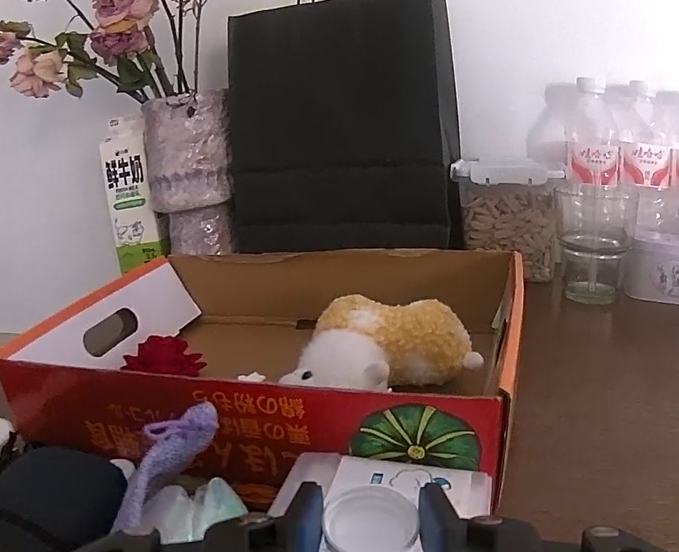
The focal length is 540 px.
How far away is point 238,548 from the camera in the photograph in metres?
0.078

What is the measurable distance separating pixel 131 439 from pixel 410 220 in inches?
14.97

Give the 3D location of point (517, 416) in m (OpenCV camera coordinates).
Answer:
(0.112, 0.086, 0.315)

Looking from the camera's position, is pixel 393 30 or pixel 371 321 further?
pixel 393 30

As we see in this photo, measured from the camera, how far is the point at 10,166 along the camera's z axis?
0.922 meters

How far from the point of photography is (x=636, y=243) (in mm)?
479

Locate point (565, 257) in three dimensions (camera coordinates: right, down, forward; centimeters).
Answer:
(22.5, -2.4, 50.4)

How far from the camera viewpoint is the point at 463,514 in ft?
0.593

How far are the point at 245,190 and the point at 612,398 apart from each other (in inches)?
18.47

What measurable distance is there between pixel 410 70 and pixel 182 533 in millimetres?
480

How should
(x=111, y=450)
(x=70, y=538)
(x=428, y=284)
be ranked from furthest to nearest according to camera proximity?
(x=428, y=284) → (x=111, y=450) → (x=70, y=538)

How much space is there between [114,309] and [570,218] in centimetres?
45.0

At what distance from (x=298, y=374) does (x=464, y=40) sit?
0.486 metres

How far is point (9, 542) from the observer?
17.8cm

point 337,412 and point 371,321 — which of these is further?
point 371,321

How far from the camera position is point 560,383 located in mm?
348

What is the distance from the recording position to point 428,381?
342mm

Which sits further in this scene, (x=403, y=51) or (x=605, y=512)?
(x=403, y=51)

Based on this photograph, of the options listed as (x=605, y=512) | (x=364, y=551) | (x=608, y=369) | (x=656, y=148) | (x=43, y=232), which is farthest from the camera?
(x=43, y=232)

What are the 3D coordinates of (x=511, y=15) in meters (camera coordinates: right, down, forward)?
(0.197, -0.321, 0.567)

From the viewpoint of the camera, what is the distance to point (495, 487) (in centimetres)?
22.1

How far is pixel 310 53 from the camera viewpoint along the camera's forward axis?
1.863 feet

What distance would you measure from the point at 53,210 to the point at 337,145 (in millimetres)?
628
